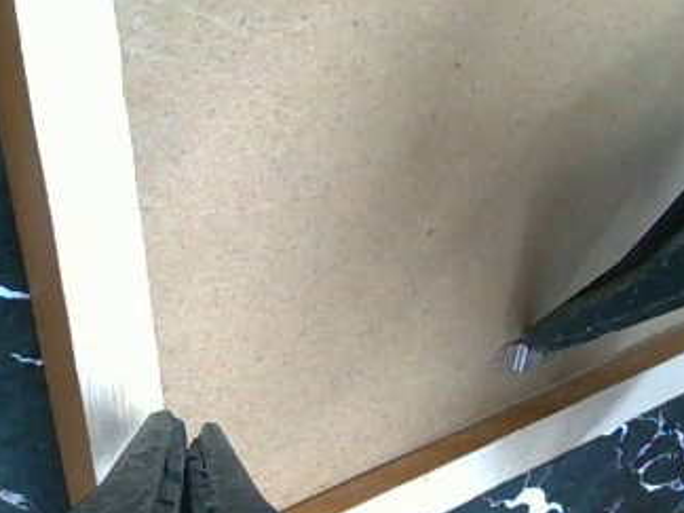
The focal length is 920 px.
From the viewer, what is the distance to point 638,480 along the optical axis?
1.035 feet

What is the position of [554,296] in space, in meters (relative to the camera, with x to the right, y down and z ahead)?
(0.050, 0.010, 0.232)

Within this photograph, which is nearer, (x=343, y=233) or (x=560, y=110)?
(x=343, y=233)

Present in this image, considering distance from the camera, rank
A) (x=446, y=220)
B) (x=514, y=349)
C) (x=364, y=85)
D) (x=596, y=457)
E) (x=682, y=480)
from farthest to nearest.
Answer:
(x=682, y=480), (x=596, y=457), (x=514, y=349), (x=446, y=220), (x=364, y=85)

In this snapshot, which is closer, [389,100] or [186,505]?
[186,505]

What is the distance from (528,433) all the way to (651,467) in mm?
103

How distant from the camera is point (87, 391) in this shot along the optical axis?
150 mm

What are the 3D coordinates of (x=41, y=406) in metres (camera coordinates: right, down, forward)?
(-0.057, 0.028, 0.166)

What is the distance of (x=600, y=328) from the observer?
206mm

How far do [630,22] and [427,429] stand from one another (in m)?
0.10

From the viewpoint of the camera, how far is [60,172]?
0.439ft

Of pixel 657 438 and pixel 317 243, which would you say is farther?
pixel 657 438

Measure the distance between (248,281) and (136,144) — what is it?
1.45 inches

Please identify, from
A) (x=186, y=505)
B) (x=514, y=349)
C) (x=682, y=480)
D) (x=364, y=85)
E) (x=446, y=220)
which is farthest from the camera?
(x=682, y=480)

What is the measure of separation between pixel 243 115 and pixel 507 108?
2.52 inches

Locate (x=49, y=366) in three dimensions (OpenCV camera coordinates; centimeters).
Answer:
(-5.3, 2.0, 15.8)

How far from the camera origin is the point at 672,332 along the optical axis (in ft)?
0.89

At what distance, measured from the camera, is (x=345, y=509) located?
0.672ft

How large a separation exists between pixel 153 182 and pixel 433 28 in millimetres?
62

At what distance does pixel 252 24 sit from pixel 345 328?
68mm

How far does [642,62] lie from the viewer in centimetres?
21.9

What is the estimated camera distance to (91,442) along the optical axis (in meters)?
0.15

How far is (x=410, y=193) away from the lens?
0.19 meters
